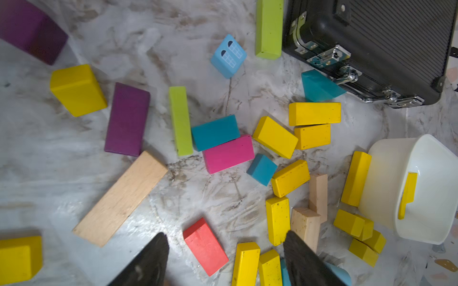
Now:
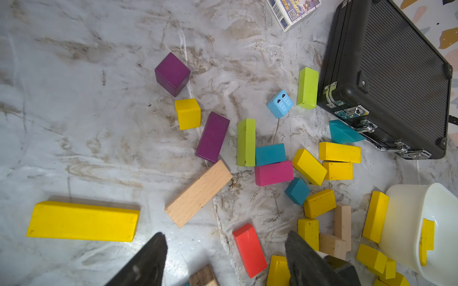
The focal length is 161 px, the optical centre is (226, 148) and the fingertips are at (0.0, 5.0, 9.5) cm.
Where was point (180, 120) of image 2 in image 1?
[64, 102]
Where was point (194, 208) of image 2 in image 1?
[118, 220]
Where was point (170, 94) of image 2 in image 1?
[41, 62]
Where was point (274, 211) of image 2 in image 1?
[235, 197]
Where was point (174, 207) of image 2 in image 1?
[86, 225]
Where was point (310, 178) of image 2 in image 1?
[277, 152]
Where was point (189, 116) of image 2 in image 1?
[76, 94]
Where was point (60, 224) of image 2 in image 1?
out of view
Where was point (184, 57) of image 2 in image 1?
out of view
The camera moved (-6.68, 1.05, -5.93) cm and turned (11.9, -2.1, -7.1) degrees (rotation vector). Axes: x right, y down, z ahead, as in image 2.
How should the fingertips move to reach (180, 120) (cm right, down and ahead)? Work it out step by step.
In image 1: (64, 102)
Lens distortion: small
Without the rotation = (64, 102) rotated by (-11.9, 2.1, 7.1) degrees = (87, 120)
Disparity in x = 87 − 180 = -93 px
Pixels from centre = 87 − 226 = -139 px
Depth = (focal length × move right − pixels from centre × move ahead) ÷ disparity = (161 × (-6.68) − (-139) × (-5.93)) ÷ (-93) = (-1075.48 − 824.27) ÷ (-93) = -1899.75 ÷ (-93) = 20.4 cm
Right of the camera ≈ -5.8 cm
Down from the camera ≈ -3.3 cm
From the fingertips = (right, down, depth) − fingertips = (-5.8, -3.3, 20.4) − (0.0, 5.0, 9.5) = (-5.8, -8.3, 10.9) cm
Would the fingertips close on that exact spot? no
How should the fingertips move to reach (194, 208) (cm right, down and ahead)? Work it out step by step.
In image 1: (118, 220)
Lens distortion: small
Without the rotation = (118, 220) rotated by (-11.9, 2.1, 7.1) degrees = (104, 246)
Disparity in x = 104 − 194 = -90 px
Pixels from centre = 104 − 226 = -122 px
Depth = (focal length × move right − pixels from centre × move ahead) ÷ disparity = (161 × (-6.68) − (-122) × (-5.93)) ÷ (-90) = (-1075.48 − 723.46) ÷ (-90) = -1798.94 ÷ (-90) = 20.0 cm
Right of the camera ≈ -3.9 cm
Down from the camera ≈ 7.0 cm
From the fingertips = (right, down, depth) − fingertips = (-3.9, 7.0, 20.0) − (0.0, 5.0, 9.5) = (-3.9, 2.0, 10.5) cm
Would the fingertips close on that exact spot? no
